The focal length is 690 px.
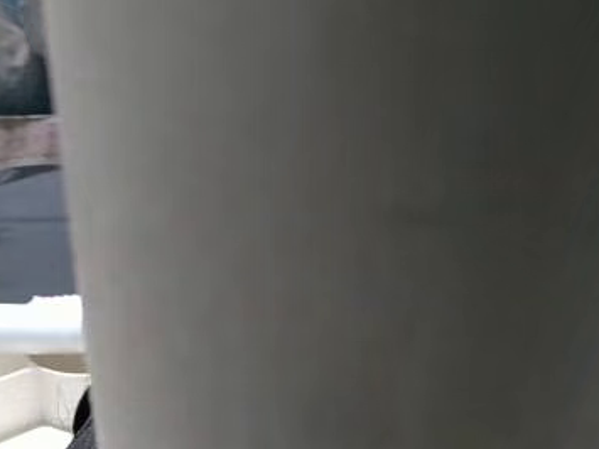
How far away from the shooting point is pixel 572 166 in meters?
0.042

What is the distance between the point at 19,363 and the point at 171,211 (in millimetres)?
337

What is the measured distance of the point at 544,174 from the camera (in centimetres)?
4.2

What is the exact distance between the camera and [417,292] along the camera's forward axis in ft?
0.145

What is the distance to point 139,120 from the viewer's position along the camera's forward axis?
0.044 metres

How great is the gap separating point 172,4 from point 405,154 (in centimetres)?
1.6

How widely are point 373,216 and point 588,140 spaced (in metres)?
0.013

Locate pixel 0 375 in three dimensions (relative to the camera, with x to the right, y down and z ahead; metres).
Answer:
(-0.154, 0.077, 0.337)

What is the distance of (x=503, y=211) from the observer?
0.043 m

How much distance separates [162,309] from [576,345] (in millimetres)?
28

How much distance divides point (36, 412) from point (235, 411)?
1.058 feet

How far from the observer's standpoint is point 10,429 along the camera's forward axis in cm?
32.4

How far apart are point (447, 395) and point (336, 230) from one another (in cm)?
1.4

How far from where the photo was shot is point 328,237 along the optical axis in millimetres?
43

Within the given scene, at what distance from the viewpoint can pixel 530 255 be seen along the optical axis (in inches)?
1.72

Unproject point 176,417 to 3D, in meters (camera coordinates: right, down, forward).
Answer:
(-0.009, 0.015, 0.051)

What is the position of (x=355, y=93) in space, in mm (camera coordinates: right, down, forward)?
(3, -7, 41)

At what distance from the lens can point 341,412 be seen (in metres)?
0.047
